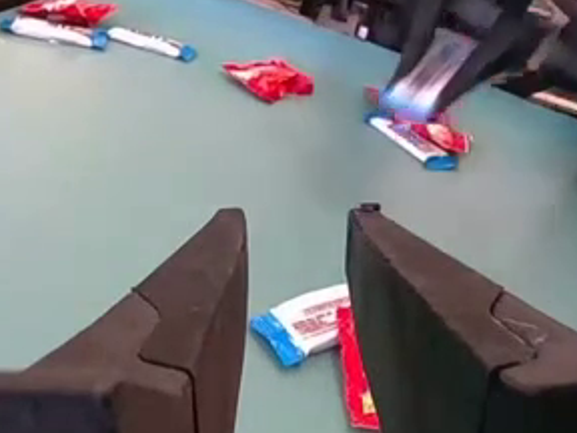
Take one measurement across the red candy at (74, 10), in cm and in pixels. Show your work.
Physical size ≈ 8.0 cm
Endpoints: (30, 2), (107, 17)
Size in the image = √((107 - 30)² + (17 - 2)²) = 78 px
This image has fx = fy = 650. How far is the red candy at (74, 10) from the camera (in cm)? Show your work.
Depth = focal length · physical size / size in the image = 650 · 8.0 / 78 = 66.7 cm
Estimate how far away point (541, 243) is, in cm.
48.4
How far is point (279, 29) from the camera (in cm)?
79.6
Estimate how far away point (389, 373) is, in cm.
8.5
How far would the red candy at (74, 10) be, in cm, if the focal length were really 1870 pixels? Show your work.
Depth = focal length · physical size / size in the image = 1870 · 8.0 / 78 = 191.8 cm
